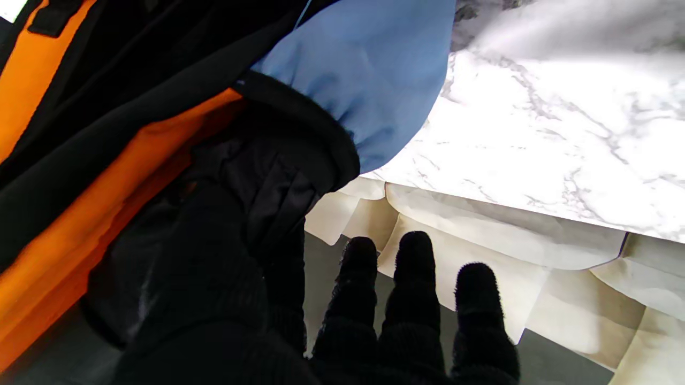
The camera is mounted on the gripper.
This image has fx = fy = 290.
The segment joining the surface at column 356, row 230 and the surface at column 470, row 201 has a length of 0.273 m.
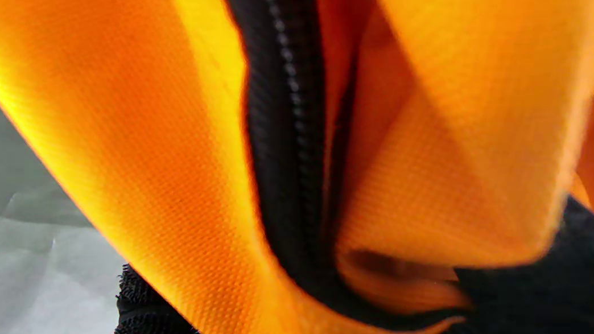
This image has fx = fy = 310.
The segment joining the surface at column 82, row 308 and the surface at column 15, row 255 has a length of 0.129 m.
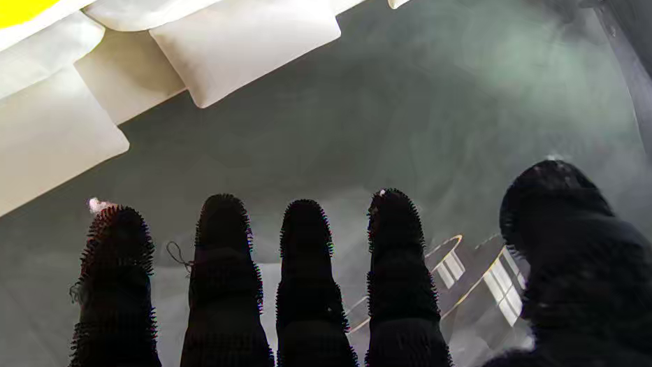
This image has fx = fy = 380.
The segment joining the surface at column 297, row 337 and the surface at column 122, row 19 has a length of 0.603 m.
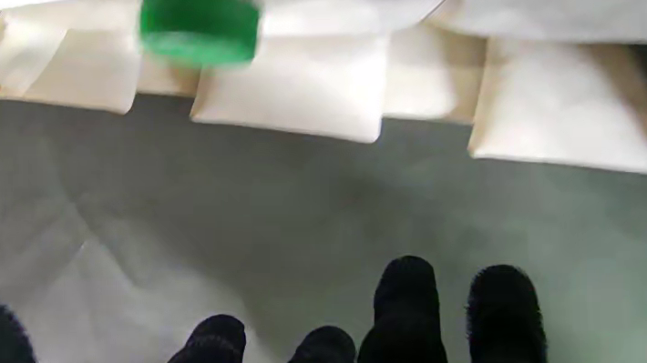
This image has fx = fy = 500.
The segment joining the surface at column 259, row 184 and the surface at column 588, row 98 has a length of 0.430 m.
